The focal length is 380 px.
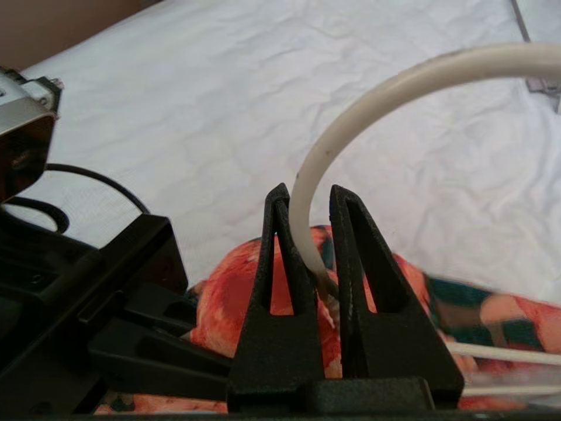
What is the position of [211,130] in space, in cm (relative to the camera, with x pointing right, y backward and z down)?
(-11.4, -63.1, -13.4)

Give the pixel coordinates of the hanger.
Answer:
(355, 111)

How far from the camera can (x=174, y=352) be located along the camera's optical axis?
15.1cm

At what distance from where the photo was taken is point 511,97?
2.019 feet

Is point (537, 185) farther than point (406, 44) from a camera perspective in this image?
No

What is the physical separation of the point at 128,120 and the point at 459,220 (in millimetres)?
557

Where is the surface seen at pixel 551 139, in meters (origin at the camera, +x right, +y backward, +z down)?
(0.422, -0.573, -0.111)

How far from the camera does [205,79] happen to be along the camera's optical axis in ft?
2.229

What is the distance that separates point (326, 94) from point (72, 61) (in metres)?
0.476

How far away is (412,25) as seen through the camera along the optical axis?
0.700 meters

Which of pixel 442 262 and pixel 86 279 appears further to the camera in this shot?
pixel 442 262

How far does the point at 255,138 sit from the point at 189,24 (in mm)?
305

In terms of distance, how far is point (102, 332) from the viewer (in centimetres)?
16.0

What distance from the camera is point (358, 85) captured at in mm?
650

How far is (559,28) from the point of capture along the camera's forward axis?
0.662 meters

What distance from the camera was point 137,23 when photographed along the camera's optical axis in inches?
29.09

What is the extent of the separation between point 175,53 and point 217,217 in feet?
1.158

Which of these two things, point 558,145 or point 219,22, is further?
point 219,22
